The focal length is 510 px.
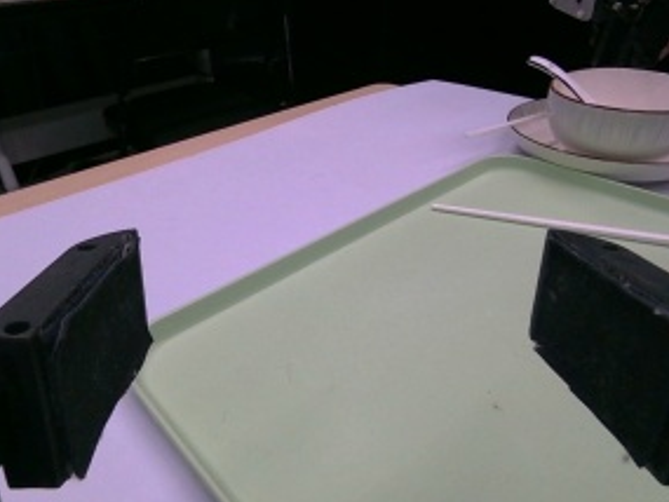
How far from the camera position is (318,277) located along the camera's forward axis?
324 mm

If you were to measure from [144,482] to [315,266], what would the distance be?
0.554 feet

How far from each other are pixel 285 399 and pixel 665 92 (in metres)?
0.421

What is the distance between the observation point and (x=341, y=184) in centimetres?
44.8

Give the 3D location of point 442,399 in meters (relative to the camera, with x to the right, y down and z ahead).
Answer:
(0.050, 0.070, 0.240)

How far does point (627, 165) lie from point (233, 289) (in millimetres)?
315

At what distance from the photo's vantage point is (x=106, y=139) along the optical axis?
149.3 centimetres

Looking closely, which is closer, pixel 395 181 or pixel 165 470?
pixel 165 470

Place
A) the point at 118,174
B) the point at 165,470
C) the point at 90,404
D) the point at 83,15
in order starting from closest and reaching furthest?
1. the point at 90,404
2. the point at 165,470
3. the point at 118,174
4. the point at 83,15

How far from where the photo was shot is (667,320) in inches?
2.92

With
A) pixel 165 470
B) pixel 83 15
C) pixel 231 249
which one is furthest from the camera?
pixel 83 15

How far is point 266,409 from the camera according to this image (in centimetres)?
23.6

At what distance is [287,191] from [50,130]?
51.53 inches

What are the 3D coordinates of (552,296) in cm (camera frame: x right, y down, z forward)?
(4.2, 0.9, 10.1)

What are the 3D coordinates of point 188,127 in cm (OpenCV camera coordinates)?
(-36.6, -31.0, 125.8)

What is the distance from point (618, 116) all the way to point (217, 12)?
48.76 inches

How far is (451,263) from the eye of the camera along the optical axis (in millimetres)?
336

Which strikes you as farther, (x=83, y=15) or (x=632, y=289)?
(x=83, y=15)

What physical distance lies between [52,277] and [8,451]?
2.6 centimetres

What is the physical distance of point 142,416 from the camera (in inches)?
9.23

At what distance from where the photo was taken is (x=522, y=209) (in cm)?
39.7

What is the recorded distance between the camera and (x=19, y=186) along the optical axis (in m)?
1.525

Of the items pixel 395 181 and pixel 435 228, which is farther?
pixel 395 181
